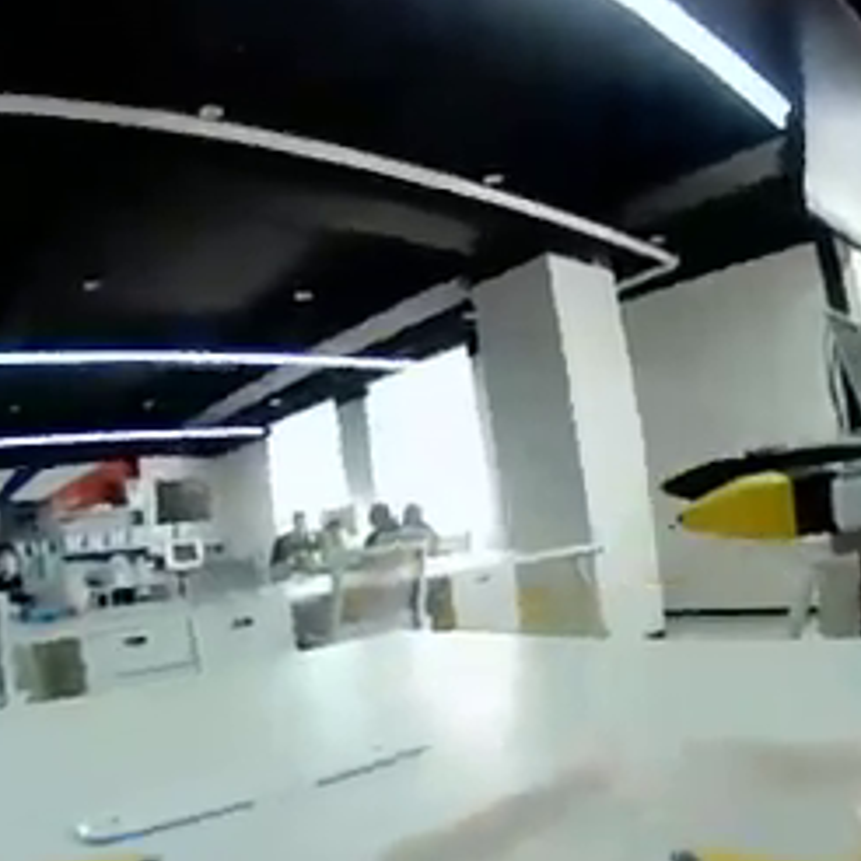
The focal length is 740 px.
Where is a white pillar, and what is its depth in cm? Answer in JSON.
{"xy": [554, 348], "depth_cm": 464.2}
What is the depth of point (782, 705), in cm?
54.7
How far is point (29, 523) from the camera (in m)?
5.23
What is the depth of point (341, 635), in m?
2.81
